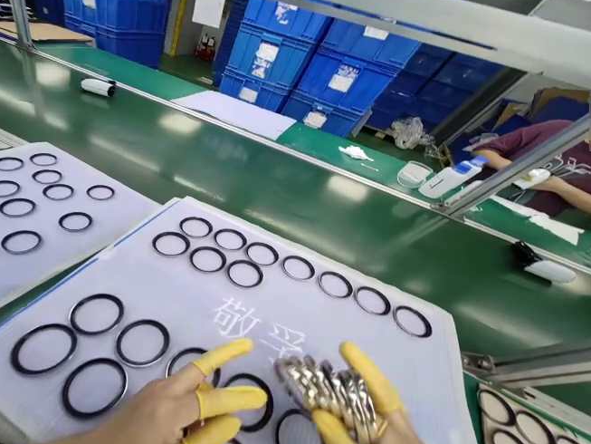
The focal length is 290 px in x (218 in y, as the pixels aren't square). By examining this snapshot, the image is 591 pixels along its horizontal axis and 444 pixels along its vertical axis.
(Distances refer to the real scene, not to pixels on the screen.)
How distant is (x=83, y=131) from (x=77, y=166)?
1.50 metres

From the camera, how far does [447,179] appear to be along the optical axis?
1.17 metres

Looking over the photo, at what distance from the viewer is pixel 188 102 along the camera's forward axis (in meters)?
1.09

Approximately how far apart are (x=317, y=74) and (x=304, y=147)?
622 mm

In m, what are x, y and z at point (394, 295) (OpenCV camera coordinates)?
(0.146, 0.148, 0.534)

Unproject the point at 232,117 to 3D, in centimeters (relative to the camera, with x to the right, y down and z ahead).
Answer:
(-25.7, -58.0, 111.0)

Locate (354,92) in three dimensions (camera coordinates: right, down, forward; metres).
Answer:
(0.288, -0.854, 1.436)

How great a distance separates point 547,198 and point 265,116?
1.42 meters

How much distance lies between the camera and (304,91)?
4.834 feet

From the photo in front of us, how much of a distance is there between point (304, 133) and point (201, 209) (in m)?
1.04

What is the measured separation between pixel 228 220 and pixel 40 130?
179.2 centimetres

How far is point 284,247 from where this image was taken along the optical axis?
505 mm

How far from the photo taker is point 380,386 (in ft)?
0.88

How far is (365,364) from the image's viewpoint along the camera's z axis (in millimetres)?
282

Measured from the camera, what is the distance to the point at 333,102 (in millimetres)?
1491

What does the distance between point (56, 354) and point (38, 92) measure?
6.115 ft

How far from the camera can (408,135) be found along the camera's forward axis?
4147mm

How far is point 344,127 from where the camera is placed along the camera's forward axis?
1660mm
